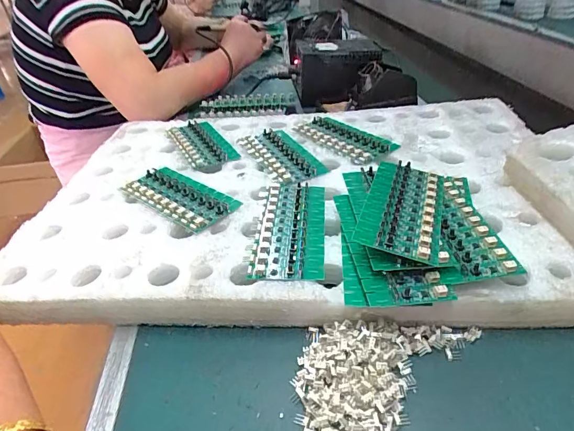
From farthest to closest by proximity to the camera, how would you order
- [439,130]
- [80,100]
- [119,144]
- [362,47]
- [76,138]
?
1. [76,138]
2. [80,100]
3. [362,47]
4. [119,144]
5. [439,130]

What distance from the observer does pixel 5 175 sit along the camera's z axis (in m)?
1.472

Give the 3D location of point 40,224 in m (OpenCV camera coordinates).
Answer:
(-0.257, 0.010, 0.420)

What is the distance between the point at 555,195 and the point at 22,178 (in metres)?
1.642

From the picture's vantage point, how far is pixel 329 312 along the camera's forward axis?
31.0 centimetres

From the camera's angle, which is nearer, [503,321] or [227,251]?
[503,321]

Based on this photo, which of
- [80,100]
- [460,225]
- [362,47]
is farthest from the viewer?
[80,100]

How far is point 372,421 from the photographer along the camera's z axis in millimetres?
252

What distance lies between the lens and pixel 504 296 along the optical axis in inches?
11.53

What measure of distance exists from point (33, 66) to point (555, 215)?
92.0 cm

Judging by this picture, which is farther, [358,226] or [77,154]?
[77,154]

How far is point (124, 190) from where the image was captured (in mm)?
452

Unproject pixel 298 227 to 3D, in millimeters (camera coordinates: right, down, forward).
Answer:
(10, 11, 366)

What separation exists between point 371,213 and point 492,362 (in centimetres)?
13.7

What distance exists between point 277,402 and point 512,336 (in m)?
0.183

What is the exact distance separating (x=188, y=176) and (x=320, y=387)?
0.296 m

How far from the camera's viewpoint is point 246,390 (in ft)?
0.940

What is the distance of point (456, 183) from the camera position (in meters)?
0.398

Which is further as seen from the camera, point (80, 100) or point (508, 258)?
point (80, 100)

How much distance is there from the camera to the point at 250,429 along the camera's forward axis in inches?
10.39

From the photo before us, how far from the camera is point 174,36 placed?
1.211 meters

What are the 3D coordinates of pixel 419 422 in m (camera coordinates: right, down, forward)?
(0.086, 0.133, 0.260)

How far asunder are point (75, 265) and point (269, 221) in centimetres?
17.8
